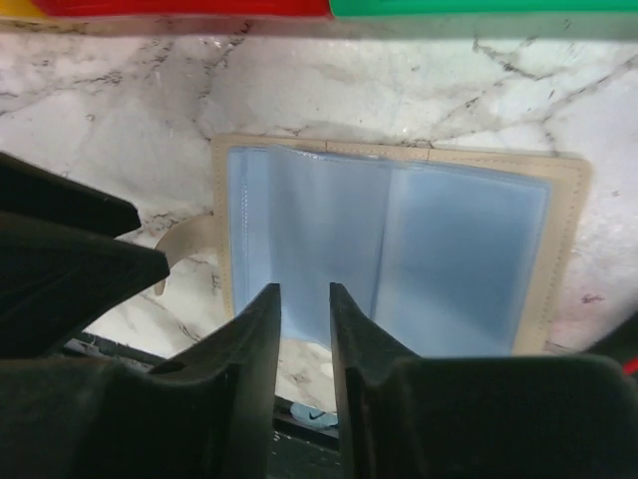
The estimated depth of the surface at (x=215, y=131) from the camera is 18.7 centimetres.
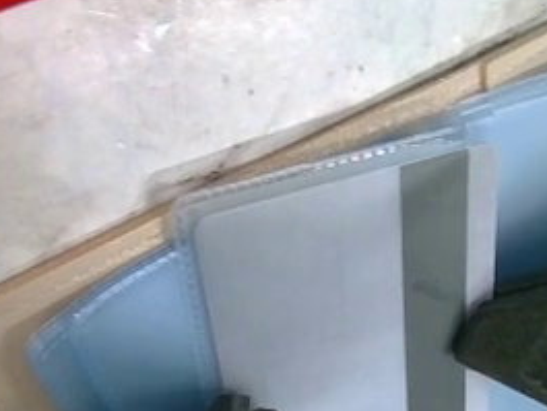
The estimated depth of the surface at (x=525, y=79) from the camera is 15.0 centimetres.
